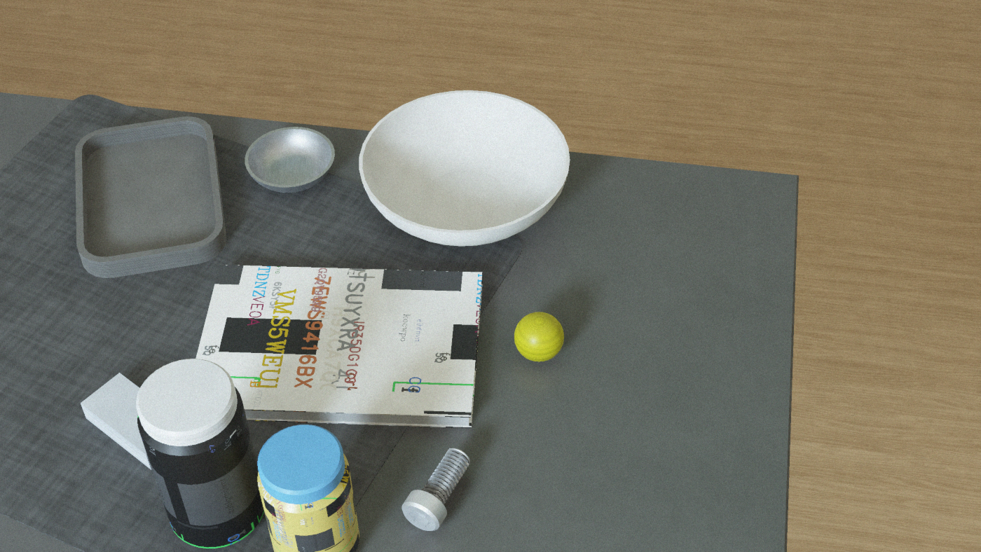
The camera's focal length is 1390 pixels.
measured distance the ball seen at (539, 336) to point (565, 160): 0.19m
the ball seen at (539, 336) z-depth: 1.09m
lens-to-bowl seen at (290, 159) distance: 1.28m
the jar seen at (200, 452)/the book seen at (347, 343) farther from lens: The book
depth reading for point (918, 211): 2.13m
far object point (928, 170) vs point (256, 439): Point (928, 170)
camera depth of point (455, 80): 2.37m
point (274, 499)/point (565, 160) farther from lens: Point (565, 160)
